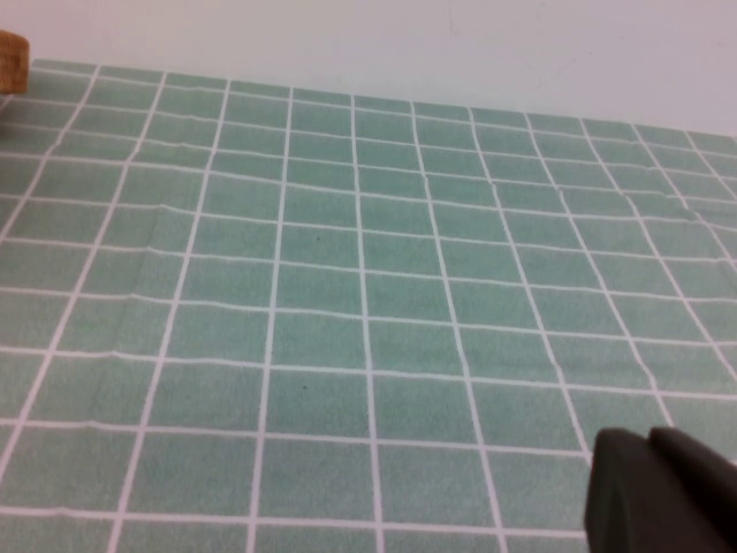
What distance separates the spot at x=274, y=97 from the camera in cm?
54.0
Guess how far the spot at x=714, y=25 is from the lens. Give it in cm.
54.0
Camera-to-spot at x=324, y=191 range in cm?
45.1
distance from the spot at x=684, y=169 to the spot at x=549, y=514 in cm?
36.7
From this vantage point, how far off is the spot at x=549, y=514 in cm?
28.8
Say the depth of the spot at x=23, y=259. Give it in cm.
35.9
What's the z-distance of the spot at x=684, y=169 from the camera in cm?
55.2
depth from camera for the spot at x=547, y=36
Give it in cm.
53.9
